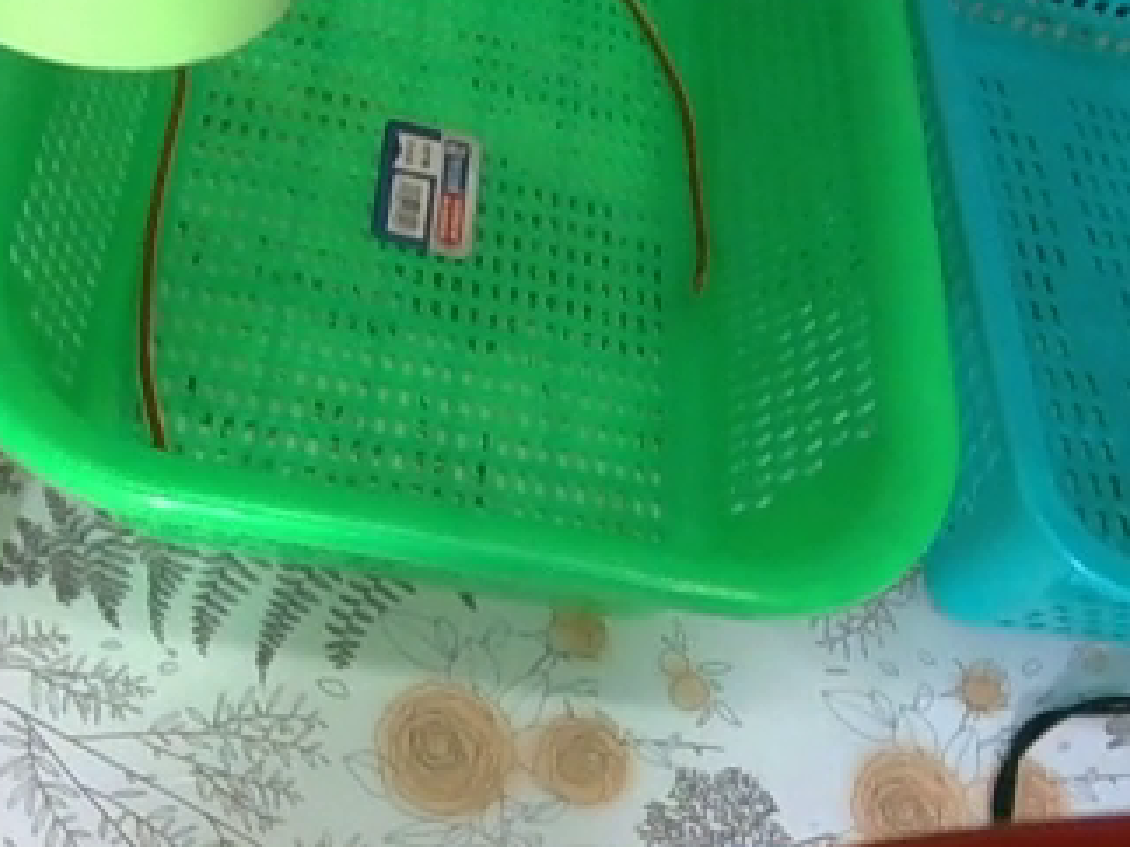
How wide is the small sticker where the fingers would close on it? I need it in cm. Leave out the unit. 3.4
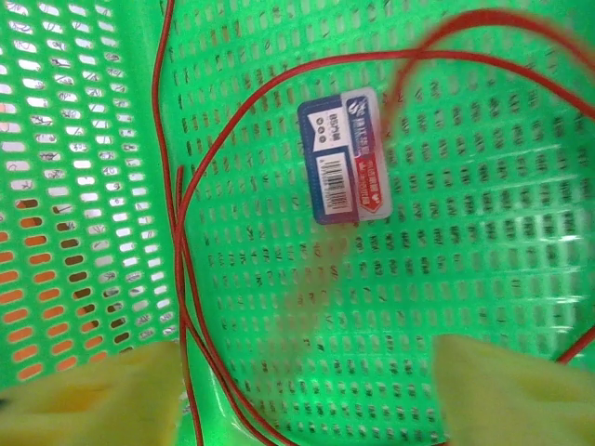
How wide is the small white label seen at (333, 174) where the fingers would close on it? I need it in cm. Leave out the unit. 1.2
